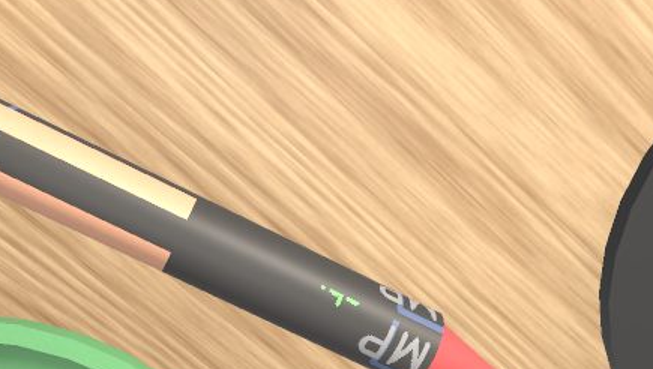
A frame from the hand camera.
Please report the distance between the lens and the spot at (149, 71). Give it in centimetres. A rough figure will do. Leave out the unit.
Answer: 11
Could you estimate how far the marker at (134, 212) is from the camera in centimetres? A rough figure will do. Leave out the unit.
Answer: 10
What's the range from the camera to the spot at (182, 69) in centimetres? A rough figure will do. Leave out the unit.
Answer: 11
